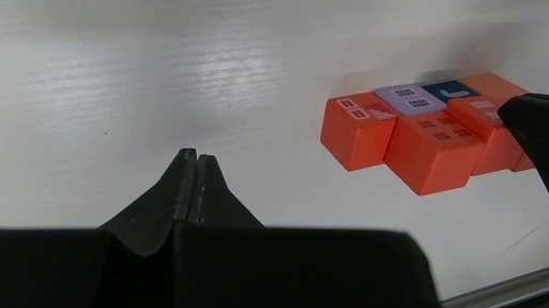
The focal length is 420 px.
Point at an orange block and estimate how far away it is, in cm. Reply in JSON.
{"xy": [359, 123], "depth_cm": 21.1}
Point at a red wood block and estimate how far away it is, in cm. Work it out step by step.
Position in the image: (477, 110)
Edges: (472, 97), (496, 170)
Size in the image = √((496 - 472)² + (170 - 97)²) = 77 px
Real size ≈ 4.0 cm
Distance = focal length · real size / size in the image = 420 · 4.0 / 77 = 21.8 cm
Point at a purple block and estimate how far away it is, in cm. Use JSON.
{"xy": [409, 99], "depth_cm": 23.0}
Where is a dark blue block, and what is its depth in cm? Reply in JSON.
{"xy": [449, 89], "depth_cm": 24.3}
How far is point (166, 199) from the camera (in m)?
0.099
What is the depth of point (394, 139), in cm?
21.4
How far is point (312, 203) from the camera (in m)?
0.274
